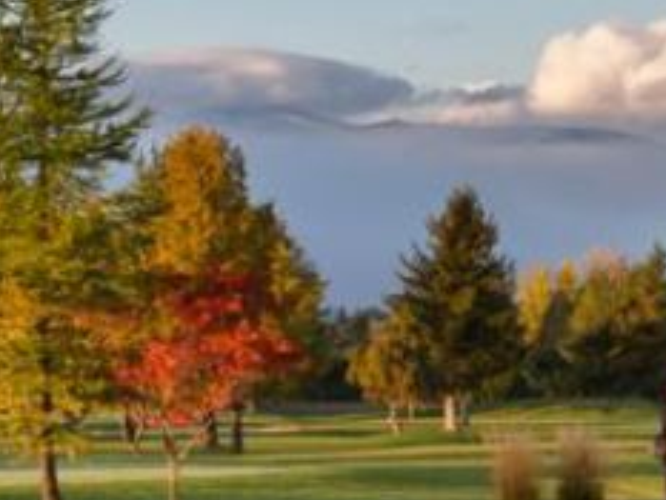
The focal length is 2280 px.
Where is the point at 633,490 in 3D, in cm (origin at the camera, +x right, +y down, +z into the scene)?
(714, 572, 5432)

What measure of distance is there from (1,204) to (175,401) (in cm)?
927

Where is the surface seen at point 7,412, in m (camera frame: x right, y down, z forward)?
(-5.52, 2.76, 38.35)

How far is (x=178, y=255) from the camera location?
7036 centimetres

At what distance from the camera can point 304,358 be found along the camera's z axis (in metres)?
70.9

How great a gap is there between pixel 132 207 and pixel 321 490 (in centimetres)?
1679

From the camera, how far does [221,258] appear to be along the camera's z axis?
6985 cm

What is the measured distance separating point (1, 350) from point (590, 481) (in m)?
10.3

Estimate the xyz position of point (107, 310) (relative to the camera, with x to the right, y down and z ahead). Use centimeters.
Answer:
(-384, 102, 3862)

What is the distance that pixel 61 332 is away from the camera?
3876 cm

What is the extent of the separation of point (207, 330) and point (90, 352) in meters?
10.8

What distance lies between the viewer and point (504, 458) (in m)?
34.5

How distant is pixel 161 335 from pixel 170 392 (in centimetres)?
623

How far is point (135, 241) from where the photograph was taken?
128 ft

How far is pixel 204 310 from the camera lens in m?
49.4

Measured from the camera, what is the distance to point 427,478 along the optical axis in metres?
58.3

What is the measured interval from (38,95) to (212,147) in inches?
1436

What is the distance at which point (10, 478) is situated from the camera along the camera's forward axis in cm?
6062
